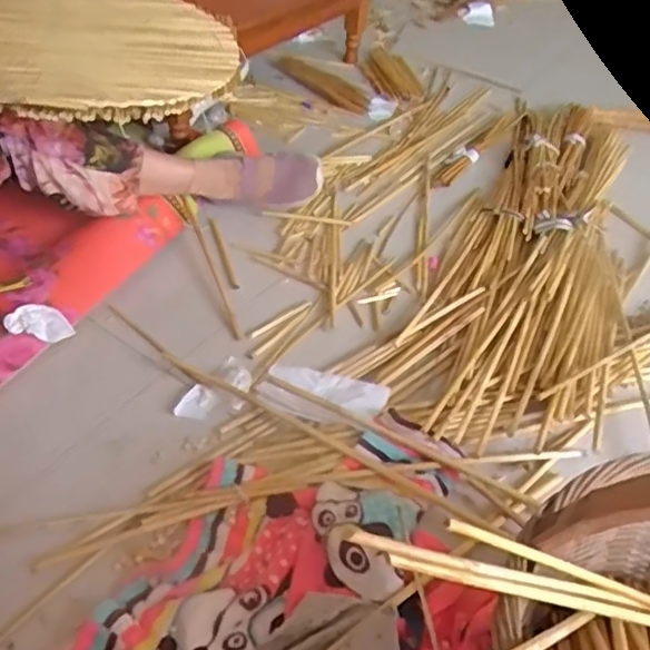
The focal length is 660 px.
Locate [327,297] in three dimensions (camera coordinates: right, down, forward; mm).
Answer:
(5, -46, 1105)

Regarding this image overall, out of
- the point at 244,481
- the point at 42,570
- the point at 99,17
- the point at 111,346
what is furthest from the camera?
the point at 99,17

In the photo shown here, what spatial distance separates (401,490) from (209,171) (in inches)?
25.90

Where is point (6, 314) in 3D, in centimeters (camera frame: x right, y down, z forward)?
(-46.9, -1.6, 97.4)

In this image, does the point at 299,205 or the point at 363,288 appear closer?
the point at 363,288

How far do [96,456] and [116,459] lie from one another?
26 mm

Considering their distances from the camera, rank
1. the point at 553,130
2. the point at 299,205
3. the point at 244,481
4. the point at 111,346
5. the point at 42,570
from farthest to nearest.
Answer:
the point at 553,130 → the point at 299,205 → the point at 111,346 → the point at 244,481 → the point at 42,570

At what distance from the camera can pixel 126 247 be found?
1138mm

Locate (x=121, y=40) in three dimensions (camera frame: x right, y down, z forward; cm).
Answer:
(-32.3, -45.2, 105.2)

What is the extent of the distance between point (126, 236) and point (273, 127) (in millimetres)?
560

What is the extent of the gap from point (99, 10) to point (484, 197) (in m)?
0.786

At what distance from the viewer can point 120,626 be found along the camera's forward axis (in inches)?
27.63

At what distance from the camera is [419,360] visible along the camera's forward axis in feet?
3.319

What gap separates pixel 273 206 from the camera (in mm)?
1224

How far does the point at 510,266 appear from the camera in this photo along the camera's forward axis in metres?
1.165

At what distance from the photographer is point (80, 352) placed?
98.0cm

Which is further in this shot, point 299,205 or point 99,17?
point 299,205

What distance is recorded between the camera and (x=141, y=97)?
97.1cm

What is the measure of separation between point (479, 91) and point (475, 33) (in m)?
0.429

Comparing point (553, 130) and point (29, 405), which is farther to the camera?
point (553, 130)

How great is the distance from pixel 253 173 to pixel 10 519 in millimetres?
697

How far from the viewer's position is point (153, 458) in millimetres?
880

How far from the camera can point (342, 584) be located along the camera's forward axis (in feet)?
2.465
